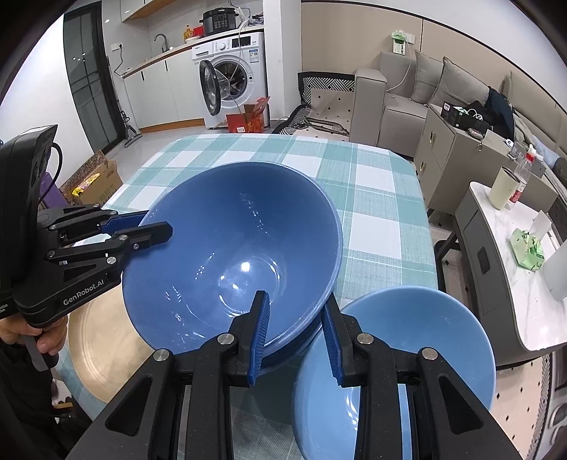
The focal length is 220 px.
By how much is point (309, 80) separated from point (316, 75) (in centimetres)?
9.4

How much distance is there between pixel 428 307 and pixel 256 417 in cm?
19.1

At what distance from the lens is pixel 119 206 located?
0.370 m

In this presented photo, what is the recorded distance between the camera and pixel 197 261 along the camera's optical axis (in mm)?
195

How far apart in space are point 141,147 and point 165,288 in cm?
237.9

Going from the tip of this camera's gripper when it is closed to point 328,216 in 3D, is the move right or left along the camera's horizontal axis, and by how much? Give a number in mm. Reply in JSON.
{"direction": "right", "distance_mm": 22}

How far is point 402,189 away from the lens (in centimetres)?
36.5

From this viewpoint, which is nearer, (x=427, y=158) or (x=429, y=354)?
(x=429, y=354)

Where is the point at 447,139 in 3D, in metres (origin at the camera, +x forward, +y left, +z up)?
(0.610, -0.589, 0.405)

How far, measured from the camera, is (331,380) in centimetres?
14.7

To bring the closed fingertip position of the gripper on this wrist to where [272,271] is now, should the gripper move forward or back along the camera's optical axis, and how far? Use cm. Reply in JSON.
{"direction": "forward", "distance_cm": 6.6}

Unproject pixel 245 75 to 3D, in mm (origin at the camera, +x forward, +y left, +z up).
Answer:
(1227, 361, 1262)

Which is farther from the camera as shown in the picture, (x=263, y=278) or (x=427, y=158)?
(x=427, y=158)

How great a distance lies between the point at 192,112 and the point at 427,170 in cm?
204.1

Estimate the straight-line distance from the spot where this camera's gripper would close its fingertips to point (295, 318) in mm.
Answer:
13

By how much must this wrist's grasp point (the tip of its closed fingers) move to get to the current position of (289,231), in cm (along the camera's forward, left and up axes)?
(6.0, 0.5, 4.8)

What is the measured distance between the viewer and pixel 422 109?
109.3cm

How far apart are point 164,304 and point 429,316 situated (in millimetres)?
222

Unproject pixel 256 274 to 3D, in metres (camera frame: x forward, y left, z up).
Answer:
(0.199, 0.035, -0.028)

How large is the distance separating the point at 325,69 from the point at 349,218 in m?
1.950

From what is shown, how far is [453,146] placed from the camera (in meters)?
0.564

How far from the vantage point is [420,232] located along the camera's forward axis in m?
0.300

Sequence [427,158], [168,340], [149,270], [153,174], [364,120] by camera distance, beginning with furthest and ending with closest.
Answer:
[364,120] → [427,158] → [153,174] → [149,270] → [168,340]

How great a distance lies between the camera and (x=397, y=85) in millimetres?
1272

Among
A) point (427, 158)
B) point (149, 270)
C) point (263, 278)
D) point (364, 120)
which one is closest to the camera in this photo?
point (149, 270)

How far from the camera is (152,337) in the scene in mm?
111

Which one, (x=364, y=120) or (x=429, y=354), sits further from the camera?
(x=364, y=120)
